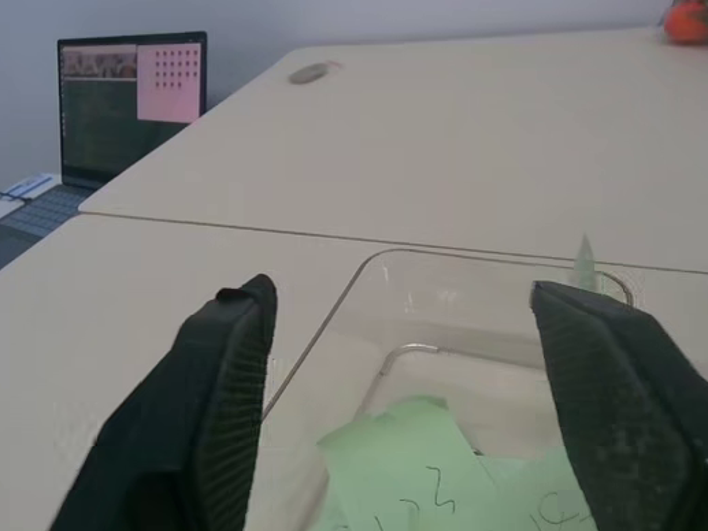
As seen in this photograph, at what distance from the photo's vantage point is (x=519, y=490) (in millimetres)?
185

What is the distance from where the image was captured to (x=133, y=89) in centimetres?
80.0

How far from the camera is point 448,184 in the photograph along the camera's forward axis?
0.39 meters

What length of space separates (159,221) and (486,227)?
10.06 inches

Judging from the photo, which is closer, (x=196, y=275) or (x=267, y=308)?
(x=267, y=308)

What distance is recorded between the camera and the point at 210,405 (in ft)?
0.21

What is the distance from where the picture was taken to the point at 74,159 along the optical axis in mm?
905

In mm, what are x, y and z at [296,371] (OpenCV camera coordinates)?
(-27, 51, 260)

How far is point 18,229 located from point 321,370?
78.9cm

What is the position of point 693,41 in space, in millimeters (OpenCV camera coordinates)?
(330, -218, 512)

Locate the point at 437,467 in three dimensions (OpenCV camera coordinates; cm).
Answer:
(3.0, 7.2, 19.5)

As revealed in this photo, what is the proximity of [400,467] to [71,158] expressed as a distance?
2.958 feet

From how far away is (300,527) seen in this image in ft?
0.63

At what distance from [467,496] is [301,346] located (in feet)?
0.38

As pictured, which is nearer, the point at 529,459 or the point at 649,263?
the point at 529,459

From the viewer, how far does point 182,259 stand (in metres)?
0.38

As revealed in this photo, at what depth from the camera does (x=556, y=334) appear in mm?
92

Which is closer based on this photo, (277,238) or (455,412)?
(455,412)

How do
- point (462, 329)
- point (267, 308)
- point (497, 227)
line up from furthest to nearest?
point (497, 227) > point (462, 329) > point (267, 308)

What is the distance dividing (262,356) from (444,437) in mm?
132

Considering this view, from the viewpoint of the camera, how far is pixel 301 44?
2.363 feet

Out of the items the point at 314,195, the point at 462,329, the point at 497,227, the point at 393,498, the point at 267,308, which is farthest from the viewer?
the point at 314,195

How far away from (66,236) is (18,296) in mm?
76
